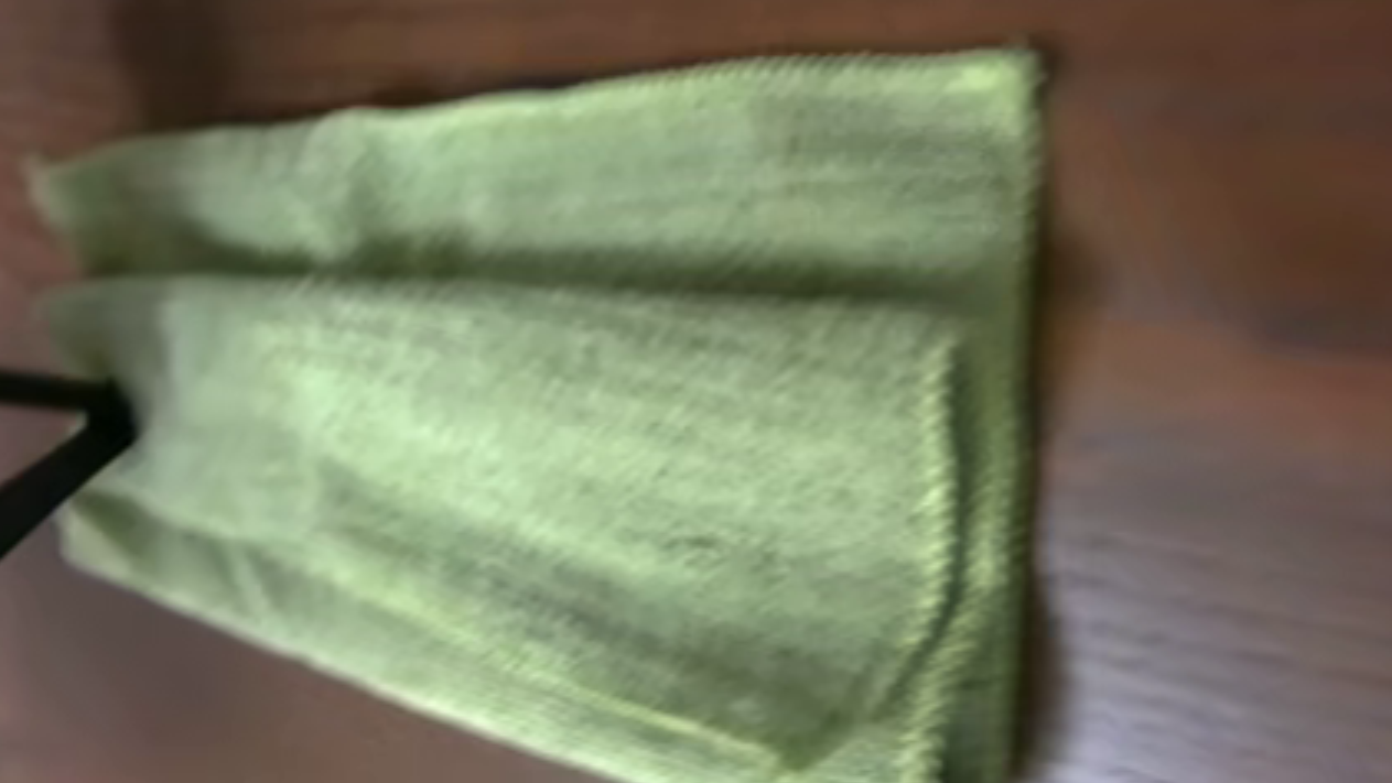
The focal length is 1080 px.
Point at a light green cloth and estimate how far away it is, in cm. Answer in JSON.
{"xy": [563, 348], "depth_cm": 19.1}
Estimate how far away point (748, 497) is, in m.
0.174
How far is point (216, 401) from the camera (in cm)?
27.2
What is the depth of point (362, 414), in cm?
23.1
